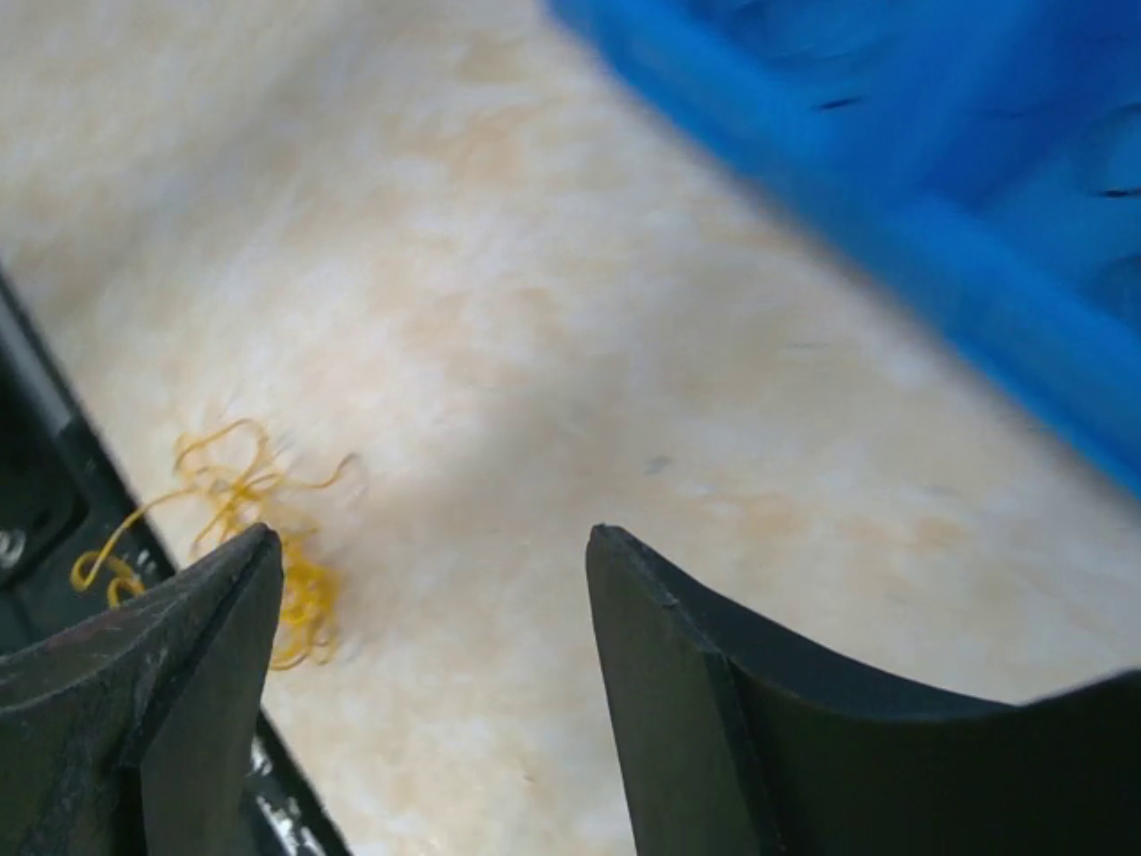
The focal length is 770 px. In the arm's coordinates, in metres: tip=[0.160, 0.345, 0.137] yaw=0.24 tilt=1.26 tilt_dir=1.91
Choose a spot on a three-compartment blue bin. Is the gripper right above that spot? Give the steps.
Three-compartment blue bin: at (976, 132)
Going straight down, the gripper lands at: (558, 623)
Offset right in the image ≈ 0.130 m
Offset up in the image ≈ 0.109 m
Image right, in the arm's axes = (cos(yaw), sin(yaw)) = (cos(0.24), sin(0.24)) = (0.971, 0.238)
Image up, in the arm's axes = (-sin(yaw), cos(yaw)) = (-0.238, 0.971)
Move = offset right × image right + offset up × image up = 0.130 × (0.971, 0.238) + 0.109 × (-0.238, 0.971) = (0.100, 0.137) m
New position = tip + move = (0.160, 0.345) + (0.100, 0.137) = (0.260, 0.482) m
Distance to move = √(0.100² + 0.137²) = 0.170 m
Lined up (within 0.02 m)? 0.170 ≥ 0.02, so no
